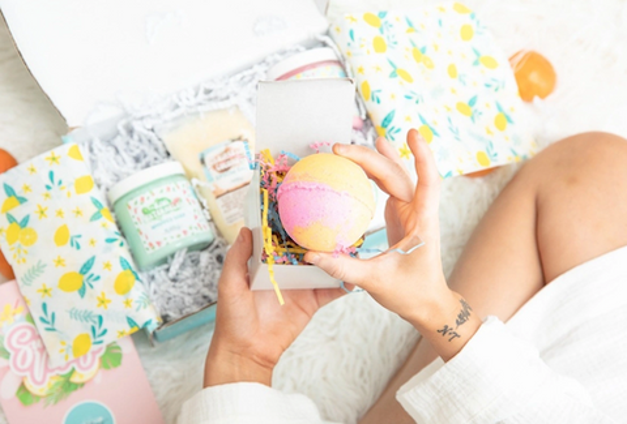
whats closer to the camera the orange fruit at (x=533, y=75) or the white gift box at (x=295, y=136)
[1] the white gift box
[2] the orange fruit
1
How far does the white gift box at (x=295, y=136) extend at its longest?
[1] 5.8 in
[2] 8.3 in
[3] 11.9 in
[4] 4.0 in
1
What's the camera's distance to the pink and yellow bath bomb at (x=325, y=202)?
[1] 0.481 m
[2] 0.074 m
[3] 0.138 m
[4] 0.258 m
1
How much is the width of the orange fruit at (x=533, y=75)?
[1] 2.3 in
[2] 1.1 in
1
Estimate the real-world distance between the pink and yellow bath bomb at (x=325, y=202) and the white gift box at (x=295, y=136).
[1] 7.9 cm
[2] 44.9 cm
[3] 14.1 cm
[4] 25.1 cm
1
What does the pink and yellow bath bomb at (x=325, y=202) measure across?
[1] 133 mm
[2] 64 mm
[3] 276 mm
2
